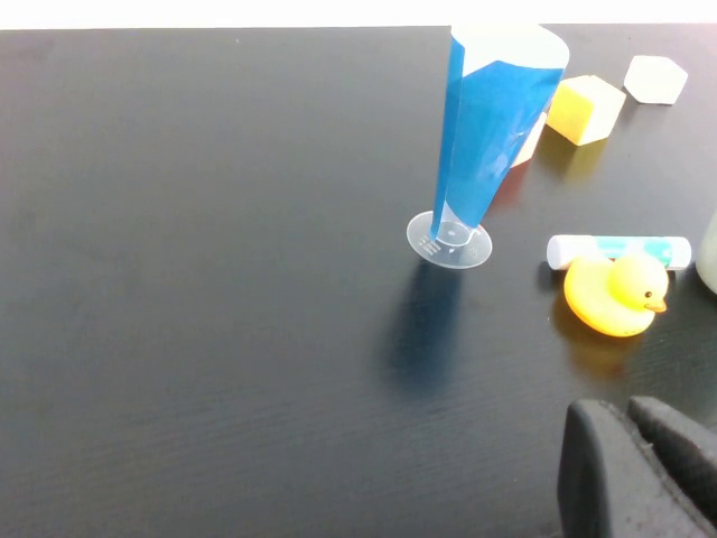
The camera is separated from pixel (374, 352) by 32.9 cm.
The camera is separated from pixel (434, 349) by 33.7 cm.
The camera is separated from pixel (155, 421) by 28.2 cm.
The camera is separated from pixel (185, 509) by 25.6 cm.
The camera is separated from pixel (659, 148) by 53.9 cm.
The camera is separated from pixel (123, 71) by 50.0 cm.
